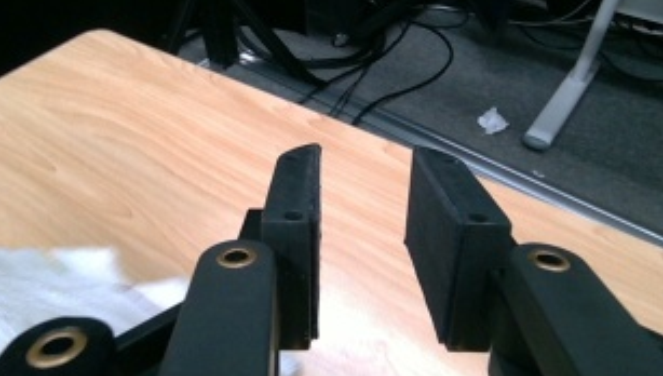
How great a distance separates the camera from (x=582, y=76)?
4.615 ft

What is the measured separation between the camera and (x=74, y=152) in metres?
0.41

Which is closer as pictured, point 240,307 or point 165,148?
point 240,307

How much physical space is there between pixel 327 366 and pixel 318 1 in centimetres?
142.0

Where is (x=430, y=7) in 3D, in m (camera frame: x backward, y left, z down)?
(-1.845, -0.395, -0.720)

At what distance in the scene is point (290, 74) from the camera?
1.47 m

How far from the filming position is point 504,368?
7.2cm

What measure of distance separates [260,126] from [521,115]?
45.33 inches

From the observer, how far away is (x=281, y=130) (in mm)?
417

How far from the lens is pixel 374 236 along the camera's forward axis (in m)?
0.34

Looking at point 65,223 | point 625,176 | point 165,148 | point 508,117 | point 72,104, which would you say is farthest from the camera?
point 508,117

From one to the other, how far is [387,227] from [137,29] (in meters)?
1.25

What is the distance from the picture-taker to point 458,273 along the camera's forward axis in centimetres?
7.8

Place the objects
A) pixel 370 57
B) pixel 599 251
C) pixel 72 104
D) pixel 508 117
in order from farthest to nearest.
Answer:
1. pixel 370 57
2. pixel 508 117
3. pixel 72 104
4. pixel 599 251

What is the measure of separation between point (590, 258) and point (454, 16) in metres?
1.66

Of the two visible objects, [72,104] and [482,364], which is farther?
[72,104]

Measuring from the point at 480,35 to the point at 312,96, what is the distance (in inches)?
27.51

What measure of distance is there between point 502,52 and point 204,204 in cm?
150.0

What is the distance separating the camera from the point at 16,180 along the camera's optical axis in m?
0.39

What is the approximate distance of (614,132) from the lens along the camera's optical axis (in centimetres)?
131.3

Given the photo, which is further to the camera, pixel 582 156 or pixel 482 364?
pixel 582 156

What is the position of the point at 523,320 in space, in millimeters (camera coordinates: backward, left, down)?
(-65, -26, 18)

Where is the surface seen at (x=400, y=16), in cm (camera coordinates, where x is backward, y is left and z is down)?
(-179.8, -26.8, -66.8)
